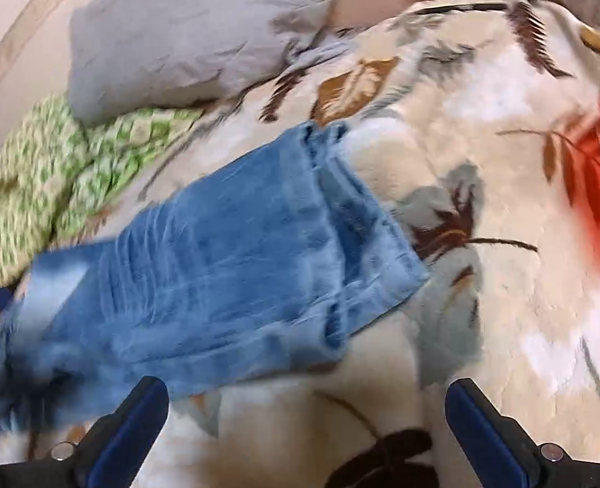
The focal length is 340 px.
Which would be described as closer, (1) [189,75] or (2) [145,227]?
(2) [145,227]

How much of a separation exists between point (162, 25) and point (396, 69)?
389mm

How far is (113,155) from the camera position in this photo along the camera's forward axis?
55.1 centimetres

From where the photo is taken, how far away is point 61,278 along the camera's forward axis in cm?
31.1

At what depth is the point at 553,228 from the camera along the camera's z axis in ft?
0.490

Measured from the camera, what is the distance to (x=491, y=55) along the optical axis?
0.276m

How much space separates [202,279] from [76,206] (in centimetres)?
46.8

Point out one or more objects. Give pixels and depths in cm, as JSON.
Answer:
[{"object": "leaf-patterned blanket", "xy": [492, 277], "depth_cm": 15.3}]

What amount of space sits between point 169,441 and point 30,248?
603 mm

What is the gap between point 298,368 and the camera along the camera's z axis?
6.65 inches

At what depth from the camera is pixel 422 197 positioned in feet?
0.514

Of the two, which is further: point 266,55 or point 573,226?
point 266,55

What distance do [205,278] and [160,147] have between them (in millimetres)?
406

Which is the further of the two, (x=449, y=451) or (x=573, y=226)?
(x=573, y=226)

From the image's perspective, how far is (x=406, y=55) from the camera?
34.5 centimetres

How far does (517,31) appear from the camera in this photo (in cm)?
27.7

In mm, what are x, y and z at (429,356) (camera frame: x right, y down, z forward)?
(56, 47, 133)

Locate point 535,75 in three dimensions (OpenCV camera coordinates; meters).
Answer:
(0.213, -0.162, 0.230)
